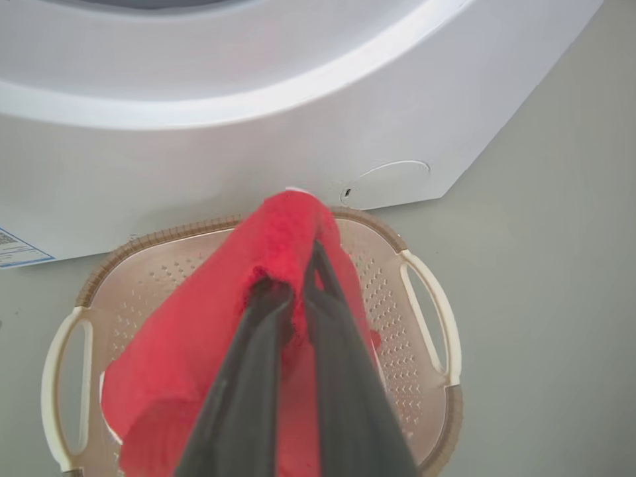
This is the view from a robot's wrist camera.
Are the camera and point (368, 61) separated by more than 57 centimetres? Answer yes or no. no
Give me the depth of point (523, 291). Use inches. 18
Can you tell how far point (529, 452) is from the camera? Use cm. 37
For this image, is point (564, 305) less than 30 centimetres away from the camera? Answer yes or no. no
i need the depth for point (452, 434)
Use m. 0.24
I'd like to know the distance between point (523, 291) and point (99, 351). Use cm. 50
